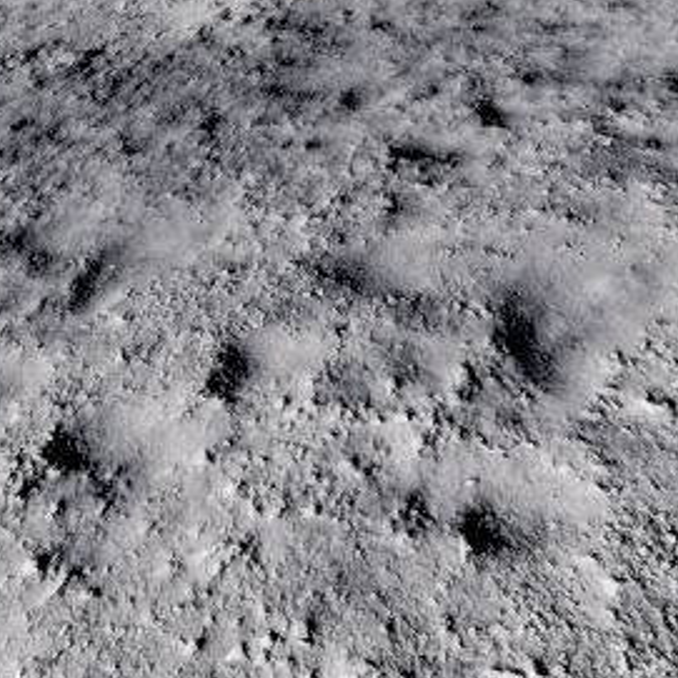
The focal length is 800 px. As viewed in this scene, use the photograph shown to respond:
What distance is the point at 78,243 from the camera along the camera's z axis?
26.4 ft

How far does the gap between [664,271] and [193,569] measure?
3163 millimetres

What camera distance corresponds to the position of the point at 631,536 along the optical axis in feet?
11.2

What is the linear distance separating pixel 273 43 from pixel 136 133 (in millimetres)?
3915

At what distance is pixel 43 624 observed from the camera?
166 inches

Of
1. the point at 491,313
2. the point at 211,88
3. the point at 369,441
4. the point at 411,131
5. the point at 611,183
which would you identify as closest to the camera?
the point at 369,441

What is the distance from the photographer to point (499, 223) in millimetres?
5958

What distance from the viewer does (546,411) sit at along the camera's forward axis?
13.7 feet

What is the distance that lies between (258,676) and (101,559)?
126cm

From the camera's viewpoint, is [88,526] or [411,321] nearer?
[88,526]

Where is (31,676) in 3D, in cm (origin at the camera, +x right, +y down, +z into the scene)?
(-131, 143, 398)

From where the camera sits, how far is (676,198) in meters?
5.48

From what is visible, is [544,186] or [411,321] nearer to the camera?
[411,321]

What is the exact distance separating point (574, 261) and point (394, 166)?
108 inches

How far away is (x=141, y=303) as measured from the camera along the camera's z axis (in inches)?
260

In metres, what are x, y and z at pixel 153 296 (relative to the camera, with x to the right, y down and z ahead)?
(-1.43, -0.38, 6.64)

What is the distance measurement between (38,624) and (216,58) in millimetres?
11146

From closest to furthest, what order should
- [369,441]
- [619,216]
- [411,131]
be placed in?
[369,441], [619,216], [411,131]

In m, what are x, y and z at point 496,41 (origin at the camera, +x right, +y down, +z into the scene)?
(2.14, -4.05, 10.24)

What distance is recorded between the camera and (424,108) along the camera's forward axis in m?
8.66

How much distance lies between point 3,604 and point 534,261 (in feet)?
11.8

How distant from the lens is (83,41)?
18243 mm

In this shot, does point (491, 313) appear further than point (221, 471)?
Yes
